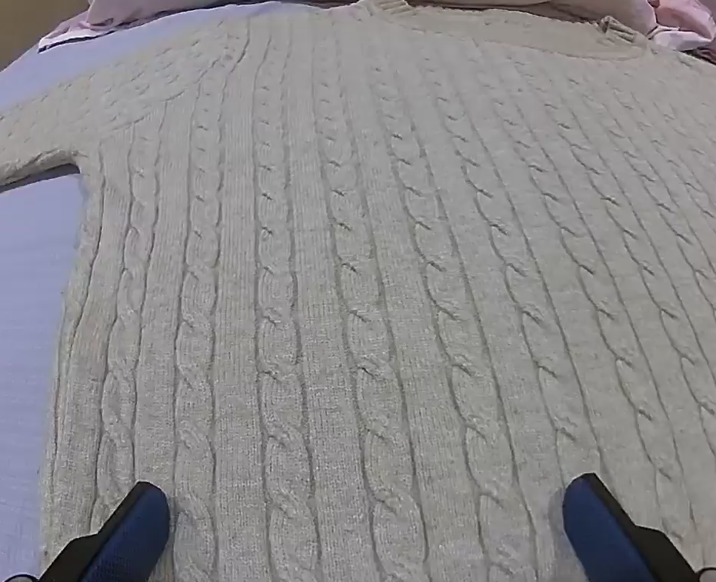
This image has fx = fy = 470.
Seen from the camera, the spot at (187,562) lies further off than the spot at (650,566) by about 3.7cm.
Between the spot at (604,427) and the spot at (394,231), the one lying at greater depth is the spot at (394,231).
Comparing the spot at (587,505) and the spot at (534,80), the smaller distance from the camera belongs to the spot at (587,505).
